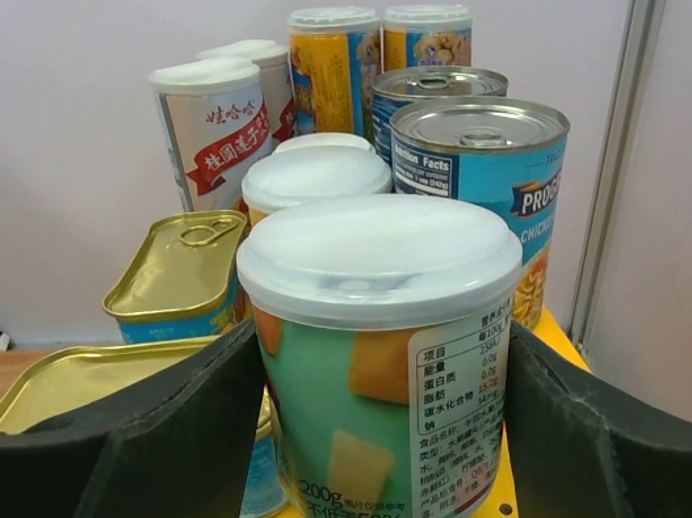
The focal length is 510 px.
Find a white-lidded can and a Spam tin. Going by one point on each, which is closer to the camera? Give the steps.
White-lidded can: pixel (213, 112), depth ~ 29.8 cm
Spam tin: pixel (177, 291), depth ~ 23.6 cm
Depths: 23.6 < 29.8
Closer: Spam tin
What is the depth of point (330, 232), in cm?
11.8
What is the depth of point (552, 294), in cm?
81.0
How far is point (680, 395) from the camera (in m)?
0.551
